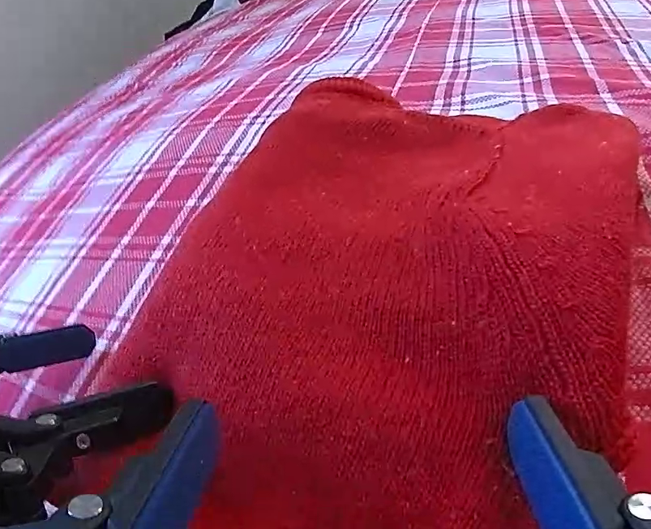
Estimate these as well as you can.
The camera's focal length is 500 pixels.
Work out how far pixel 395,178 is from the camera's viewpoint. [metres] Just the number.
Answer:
0.208
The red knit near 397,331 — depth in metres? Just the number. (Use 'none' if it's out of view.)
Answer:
0.146
